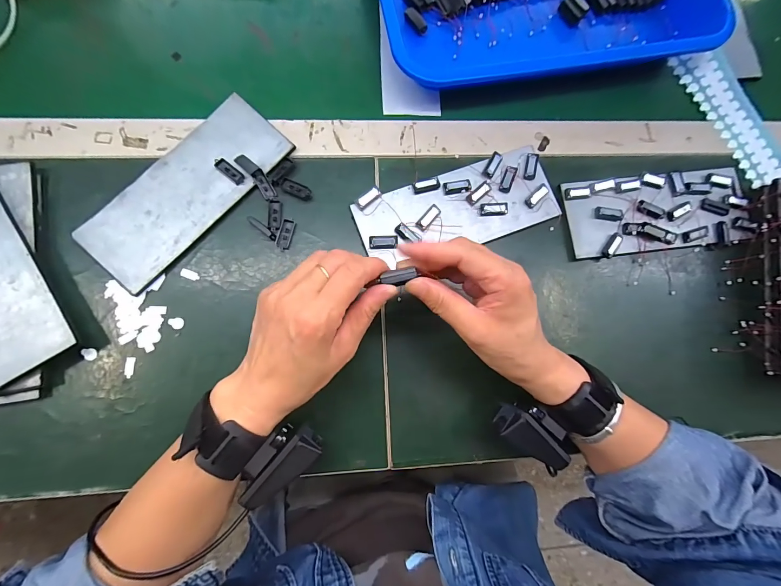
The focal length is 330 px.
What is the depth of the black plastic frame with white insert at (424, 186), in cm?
33.3
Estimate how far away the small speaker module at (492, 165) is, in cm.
34.1
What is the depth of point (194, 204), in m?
0.314
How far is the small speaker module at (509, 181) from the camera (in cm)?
33.9
